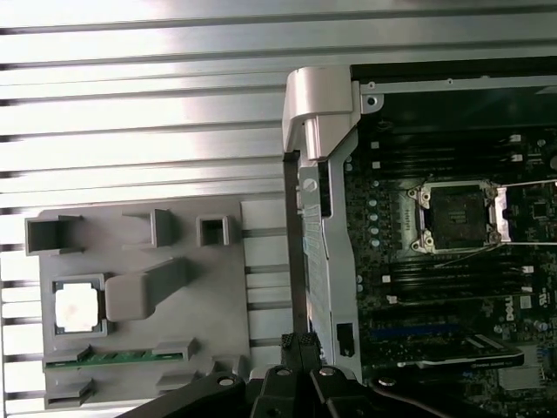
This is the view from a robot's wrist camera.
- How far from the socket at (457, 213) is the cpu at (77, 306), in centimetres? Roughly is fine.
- around 41 centimetres
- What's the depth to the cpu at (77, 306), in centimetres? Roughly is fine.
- around 35 centimetres
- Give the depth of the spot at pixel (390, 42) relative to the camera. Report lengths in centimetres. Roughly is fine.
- around 39 centimetres
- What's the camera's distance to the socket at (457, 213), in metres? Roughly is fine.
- around 0.36 metres
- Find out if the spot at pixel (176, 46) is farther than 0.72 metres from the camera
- no
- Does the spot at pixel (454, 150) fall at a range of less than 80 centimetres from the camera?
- yes
